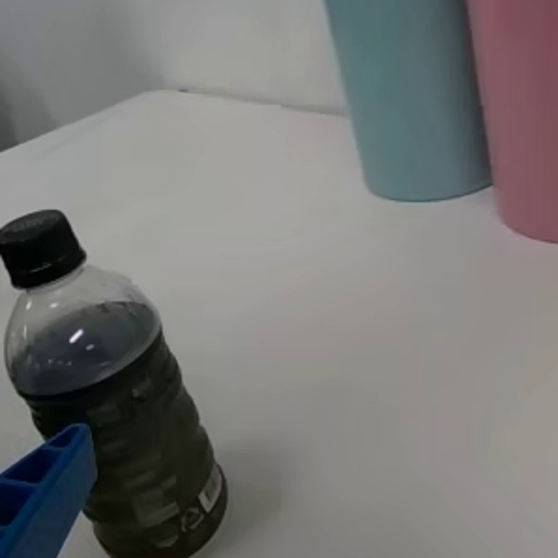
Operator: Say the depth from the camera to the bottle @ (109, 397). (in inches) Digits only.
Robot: 12.4
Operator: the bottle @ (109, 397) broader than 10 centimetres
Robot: No
